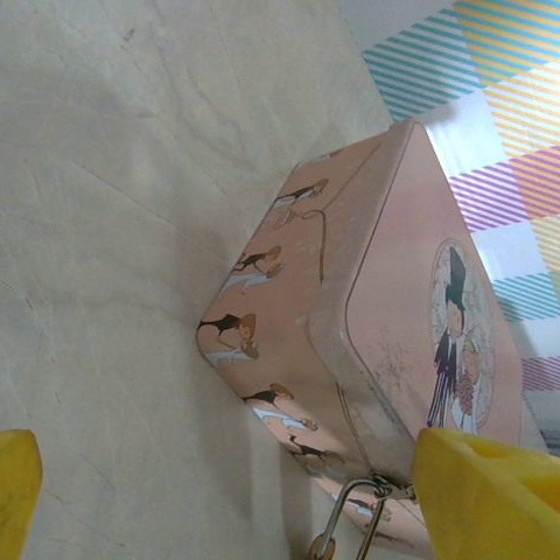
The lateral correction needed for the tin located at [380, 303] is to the right.
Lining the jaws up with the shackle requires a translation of 9.0 cm right and 21.4 cm down.
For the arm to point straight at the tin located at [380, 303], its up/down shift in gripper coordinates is 2.6 cm down.
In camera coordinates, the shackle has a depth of 31.5 cm.
